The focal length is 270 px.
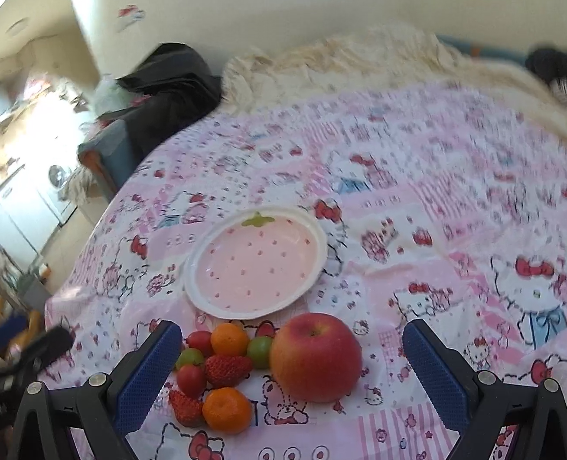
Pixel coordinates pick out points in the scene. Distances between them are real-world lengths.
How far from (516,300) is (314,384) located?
226 millimetres

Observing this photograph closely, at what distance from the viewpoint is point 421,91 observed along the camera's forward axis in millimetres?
752

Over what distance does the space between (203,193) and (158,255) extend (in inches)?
6.76

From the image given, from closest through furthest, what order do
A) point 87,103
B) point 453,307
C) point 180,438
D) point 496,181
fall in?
point 180,438 < point 453,307 < point 496,181 < point 87,103

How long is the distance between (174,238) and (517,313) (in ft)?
1.599

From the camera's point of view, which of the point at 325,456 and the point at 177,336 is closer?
the point at 177,336

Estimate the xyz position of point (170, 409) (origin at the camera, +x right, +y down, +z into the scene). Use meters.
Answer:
(-0.116, 0.177, 0.206)

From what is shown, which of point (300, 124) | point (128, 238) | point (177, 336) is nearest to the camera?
point (177, 336)

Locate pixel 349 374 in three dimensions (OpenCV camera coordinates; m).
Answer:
(0.053, 0.117, 0.189)

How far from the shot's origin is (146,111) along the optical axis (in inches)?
30.30

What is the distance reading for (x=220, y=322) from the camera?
0.992 ft

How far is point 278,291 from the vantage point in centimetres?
32.8

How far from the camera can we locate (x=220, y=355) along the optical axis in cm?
23.7

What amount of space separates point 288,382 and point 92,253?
47.9cm

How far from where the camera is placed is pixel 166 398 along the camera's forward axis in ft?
0.707

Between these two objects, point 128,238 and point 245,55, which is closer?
point 128,238

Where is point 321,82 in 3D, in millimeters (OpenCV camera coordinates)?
(166, -670, 1067)

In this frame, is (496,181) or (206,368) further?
(496,181)

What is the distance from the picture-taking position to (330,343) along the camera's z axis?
196 millimetres

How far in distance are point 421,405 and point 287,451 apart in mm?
120

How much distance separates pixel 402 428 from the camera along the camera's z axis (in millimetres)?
154

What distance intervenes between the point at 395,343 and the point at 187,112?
4.007ft

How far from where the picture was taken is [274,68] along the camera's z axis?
4.280 feet
